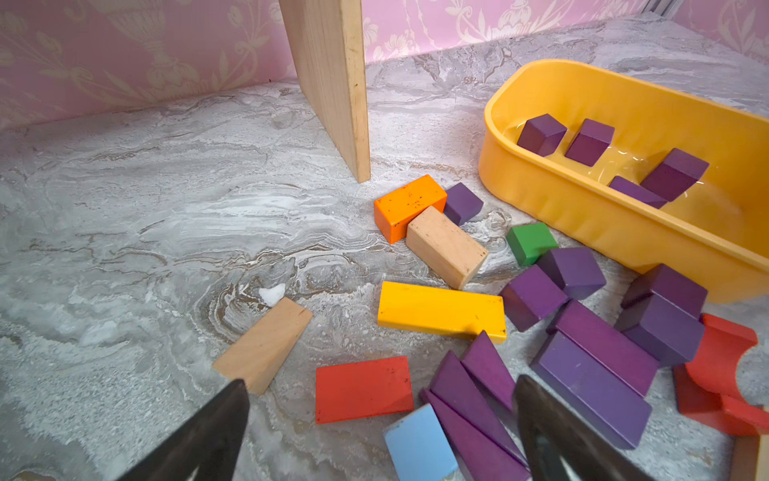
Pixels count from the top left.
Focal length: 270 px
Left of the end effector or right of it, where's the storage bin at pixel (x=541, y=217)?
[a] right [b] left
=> [a]
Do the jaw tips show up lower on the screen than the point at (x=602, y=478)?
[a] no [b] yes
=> [a]
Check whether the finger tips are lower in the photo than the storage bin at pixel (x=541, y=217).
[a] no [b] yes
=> [b]
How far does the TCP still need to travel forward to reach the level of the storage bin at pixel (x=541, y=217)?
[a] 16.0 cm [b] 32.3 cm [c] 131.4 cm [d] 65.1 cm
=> [a]
